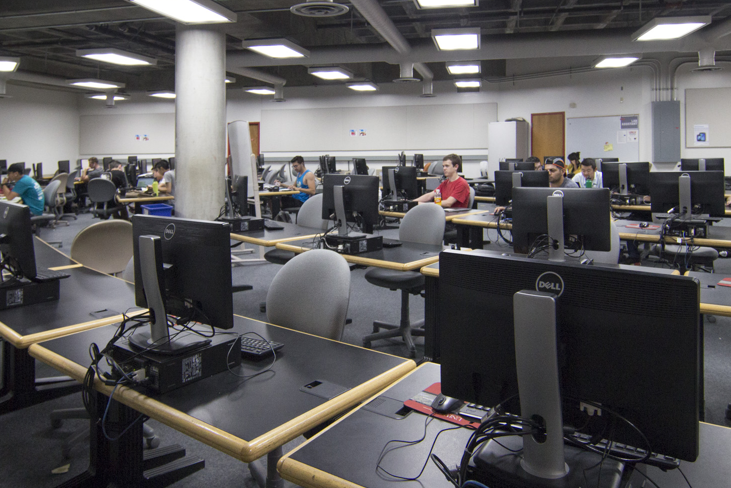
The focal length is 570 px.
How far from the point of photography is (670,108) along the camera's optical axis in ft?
35.3

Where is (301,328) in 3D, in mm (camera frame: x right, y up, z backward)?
(-258, -339, -2272)

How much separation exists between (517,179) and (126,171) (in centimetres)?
954

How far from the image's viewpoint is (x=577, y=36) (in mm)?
8590

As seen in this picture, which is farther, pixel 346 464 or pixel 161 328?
pixel 161 328

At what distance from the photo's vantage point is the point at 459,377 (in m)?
1.19

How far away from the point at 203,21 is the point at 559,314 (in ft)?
18.9

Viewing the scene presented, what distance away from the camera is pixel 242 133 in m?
6.28

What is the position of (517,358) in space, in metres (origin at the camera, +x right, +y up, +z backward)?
(0.28, -0.21, -1.03)

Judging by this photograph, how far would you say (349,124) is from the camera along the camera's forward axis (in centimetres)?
1422

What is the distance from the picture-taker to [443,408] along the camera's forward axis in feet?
4.78

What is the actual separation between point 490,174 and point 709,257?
846 cm

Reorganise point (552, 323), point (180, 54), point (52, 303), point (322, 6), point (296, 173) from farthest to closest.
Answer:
point (296, 173) > point (180, 54) > point (322, 6) > point (52, 303) > point (552, 323)

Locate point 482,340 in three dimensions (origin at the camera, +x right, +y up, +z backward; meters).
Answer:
(0.23, -0.19, -1.15)

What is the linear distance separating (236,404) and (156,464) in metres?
1.15

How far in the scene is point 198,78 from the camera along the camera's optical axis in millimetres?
6428

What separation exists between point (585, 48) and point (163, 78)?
9.97 metres

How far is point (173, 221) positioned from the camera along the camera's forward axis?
5.80 feet

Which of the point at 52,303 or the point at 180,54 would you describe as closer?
the point at 52,303

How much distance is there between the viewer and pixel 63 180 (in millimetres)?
11595

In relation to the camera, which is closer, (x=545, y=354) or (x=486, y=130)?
(x=545, y=354)

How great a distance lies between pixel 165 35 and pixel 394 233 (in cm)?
556

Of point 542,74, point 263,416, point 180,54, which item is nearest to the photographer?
point 263,416
